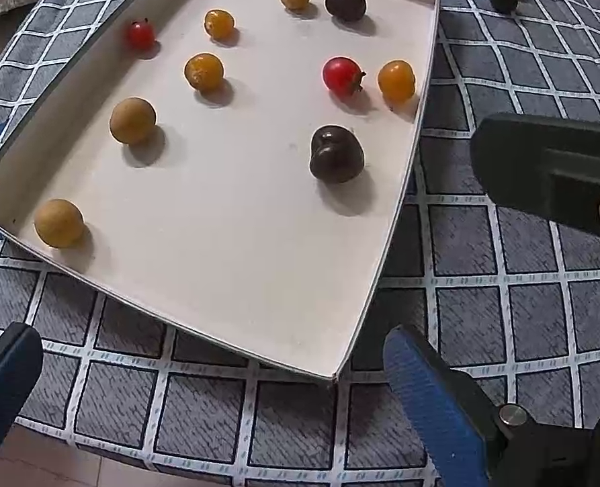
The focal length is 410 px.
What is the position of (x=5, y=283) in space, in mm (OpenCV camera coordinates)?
(-161, 26, 187)

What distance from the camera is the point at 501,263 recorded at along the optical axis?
0.19m

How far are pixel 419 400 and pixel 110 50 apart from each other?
27.3cm

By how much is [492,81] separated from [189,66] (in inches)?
7.65

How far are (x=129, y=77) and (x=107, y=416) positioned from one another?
0.698ft

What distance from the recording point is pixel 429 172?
0.696 feet

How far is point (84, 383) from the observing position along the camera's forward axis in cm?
16.6

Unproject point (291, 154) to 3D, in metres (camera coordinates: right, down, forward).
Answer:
(-0.004, -0.046, 0.215)

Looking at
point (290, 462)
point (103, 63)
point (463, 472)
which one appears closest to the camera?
point (463, 472)

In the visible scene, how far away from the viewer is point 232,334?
7.02 inches

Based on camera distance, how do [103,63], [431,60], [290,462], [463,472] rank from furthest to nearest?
[103,63] > [431,60] > [290,462] > [463,472]

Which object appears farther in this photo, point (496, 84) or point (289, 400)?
point (496, 84)

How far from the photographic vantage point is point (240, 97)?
0.762ft

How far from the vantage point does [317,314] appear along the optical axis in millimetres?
182

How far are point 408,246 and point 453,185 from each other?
0.04m

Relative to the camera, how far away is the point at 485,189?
0.08 metres

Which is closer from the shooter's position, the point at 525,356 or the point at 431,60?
the point at 525,356

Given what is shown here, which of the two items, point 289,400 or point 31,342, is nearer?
point 31,342

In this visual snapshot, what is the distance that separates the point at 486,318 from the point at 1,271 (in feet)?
0.84

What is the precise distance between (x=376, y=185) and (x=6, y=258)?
210 mm

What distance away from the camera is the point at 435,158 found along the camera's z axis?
0.22m

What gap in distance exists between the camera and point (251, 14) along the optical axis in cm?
26.8

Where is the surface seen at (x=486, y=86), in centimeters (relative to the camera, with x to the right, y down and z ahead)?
(12.5, -9.6, 23.7)
